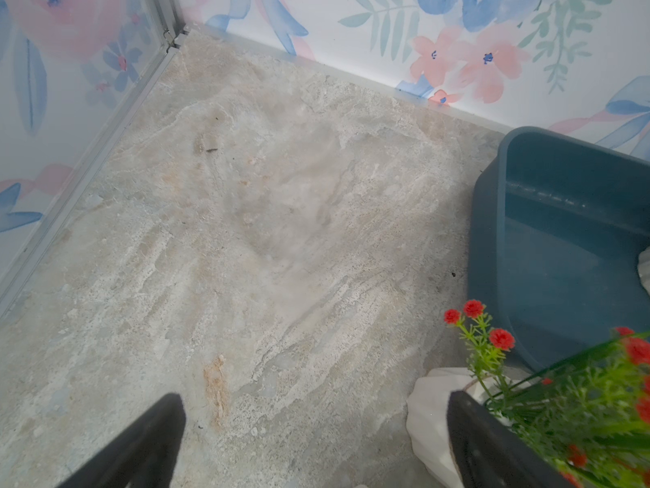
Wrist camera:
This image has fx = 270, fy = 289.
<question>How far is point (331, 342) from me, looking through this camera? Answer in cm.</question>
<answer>26.9</answer>
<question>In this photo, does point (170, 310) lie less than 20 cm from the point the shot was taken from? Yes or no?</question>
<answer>no</answer>
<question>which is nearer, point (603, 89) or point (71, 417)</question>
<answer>point (71, 417)</answer>
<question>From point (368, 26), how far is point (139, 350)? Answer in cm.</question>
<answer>44.4</answer>
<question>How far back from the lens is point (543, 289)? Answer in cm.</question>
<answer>32.5</answer>
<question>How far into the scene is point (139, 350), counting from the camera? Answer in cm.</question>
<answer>24.1</answer>
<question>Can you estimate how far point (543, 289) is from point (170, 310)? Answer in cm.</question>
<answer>40.7</answer>
